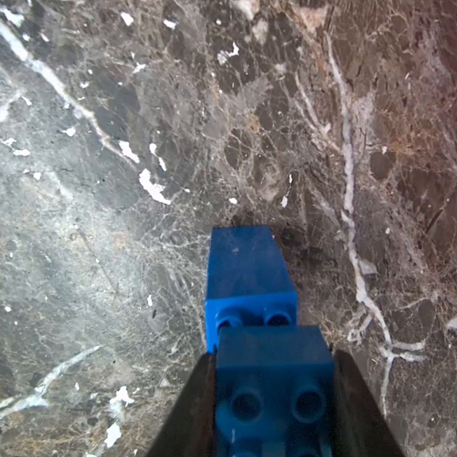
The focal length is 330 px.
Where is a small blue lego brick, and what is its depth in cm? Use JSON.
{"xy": [250, 287], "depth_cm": 12.0}
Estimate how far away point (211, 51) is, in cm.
16.8
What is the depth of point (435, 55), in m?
0.185
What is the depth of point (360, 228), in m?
0.196
